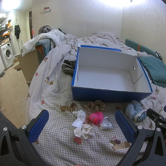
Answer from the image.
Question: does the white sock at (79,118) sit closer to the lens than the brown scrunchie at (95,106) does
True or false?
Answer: True.

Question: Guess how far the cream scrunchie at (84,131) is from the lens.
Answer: The camera sees the cream scrunchie at (84,131) at a depth of 186mm.

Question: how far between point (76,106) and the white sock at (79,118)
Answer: The 3D distance between point (76,106) and the white sock at (79,118) comes to 70mm.

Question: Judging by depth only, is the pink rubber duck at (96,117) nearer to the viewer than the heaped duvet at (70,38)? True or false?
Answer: True.

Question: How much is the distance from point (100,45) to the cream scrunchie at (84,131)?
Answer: Taking depth into account, point (100,45) and the cream scrunchie at (84,131) are 1186mm apart.

